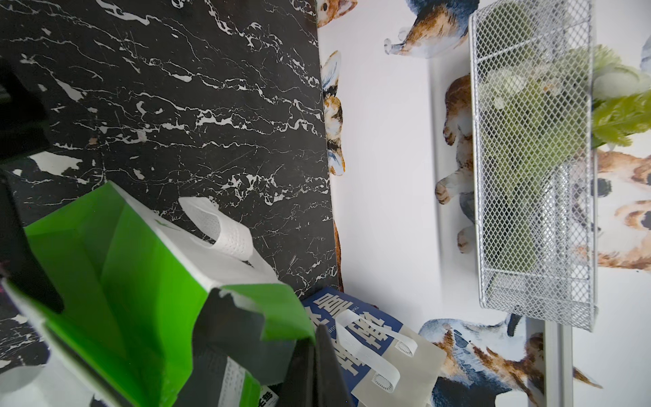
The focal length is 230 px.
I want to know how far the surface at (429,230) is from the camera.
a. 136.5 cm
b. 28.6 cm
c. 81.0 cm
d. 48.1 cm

d

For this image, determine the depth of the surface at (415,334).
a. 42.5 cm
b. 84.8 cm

a

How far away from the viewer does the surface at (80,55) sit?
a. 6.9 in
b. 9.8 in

b

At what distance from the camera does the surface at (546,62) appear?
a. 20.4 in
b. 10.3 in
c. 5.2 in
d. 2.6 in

b

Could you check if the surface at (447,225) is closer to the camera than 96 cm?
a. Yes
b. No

a

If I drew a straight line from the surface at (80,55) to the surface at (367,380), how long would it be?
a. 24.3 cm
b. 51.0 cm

b

